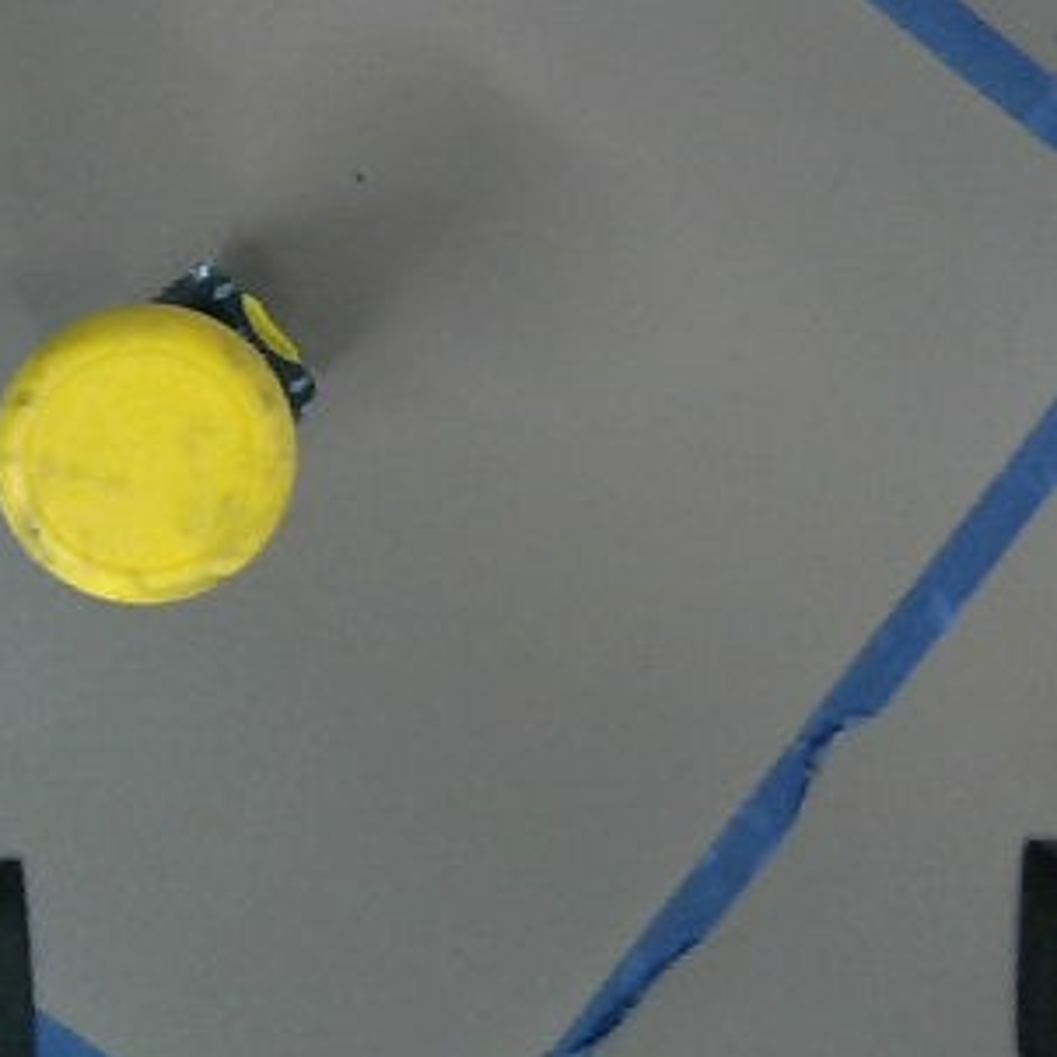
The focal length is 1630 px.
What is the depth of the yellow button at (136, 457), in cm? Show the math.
Real span ≈ 3.8 cm
Endpoints: (8, 522), (277, 387)
Span in pixels = √((277 − 8)² + (522 − 387)²) = 301 px
Distance = focal length × real span / span in pixels = 1630 × 3.8 / 301 = 20.6 cm
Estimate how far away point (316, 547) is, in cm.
28.6
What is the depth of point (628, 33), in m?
0.282
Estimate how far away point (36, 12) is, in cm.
27.7
